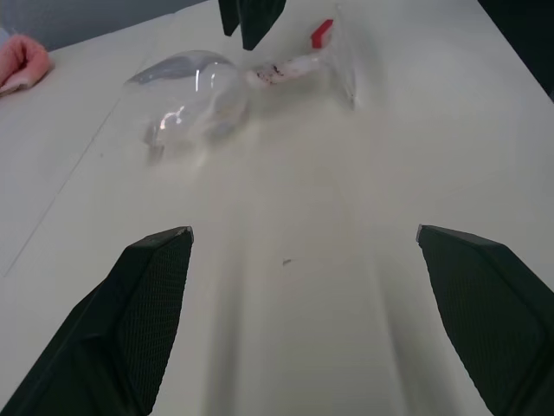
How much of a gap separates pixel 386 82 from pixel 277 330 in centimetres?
19.9

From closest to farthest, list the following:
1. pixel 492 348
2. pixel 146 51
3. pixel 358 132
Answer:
pixel 492 348, pixel 358 132, pixel 146 51

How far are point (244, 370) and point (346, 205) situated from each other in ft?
0.34

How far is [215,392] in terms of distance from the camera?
0.15 metres

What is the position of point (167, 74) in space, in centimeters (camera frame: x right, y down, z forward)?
(-8.4, -10.4, 26.0)

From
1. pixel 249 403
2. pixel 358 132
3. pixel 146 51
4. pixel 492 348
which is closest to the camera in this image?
pixel 492 348

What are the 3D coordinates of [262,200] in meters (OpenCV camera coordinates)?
(-0.009, -0.006, 0.220)

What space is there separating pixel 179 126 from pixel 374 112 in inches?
5.78

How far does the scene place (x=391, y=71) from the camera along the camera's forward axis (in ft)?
0.87

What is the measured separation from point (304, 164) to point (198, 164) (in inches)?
3.40

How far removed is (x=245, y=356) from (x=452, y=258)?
11.2 cm

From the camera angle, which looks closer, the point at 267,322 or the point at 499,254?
the point at 499,254

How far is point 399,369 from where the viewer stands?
0.14 metres

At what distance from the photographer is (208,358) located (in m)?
0.17

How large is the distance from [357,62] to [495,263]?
254 millimetres

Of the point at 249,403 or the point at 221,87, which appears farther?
the point at 221,87

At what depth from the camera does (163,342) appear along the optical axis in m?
0.08

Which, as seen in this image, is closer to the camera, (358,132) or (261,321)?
(261,321)

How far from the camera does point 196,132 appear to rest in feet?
0.88

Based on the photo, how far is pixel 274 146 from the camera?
25.2cm

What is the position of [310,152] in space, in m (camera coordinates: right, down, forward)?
(0.023, -0.039, 0.236)

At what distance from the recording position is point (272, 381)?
5.89 inches

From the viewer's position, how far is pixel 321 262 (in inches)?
7.09
